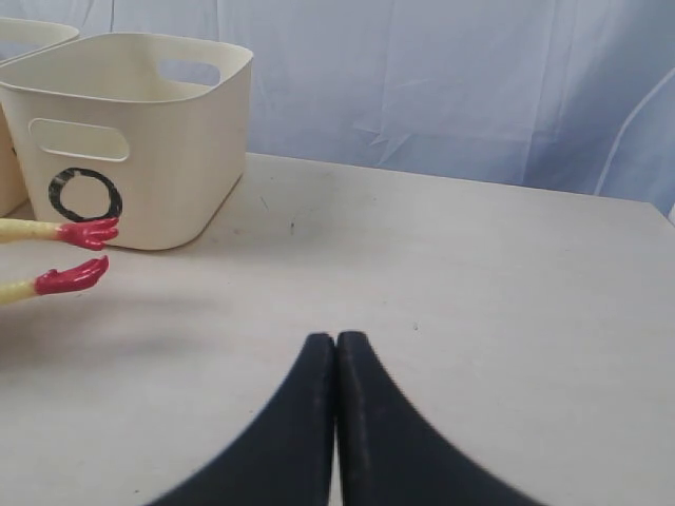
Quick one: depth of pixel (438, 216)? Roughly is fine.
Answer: It's 59 cm away.
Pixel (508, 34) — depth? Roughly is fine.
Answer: The camera is 69 cm from pixel (508, 34).
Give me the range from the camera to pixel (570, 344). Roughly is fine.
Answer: Approximately 42 cm.
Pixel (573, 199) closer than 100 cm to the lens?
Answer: Yep
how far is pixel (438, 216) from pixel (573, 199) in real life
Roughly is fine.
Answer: My estimate is 20 cm.
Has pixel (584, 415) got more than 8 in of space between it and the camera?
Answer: Yep
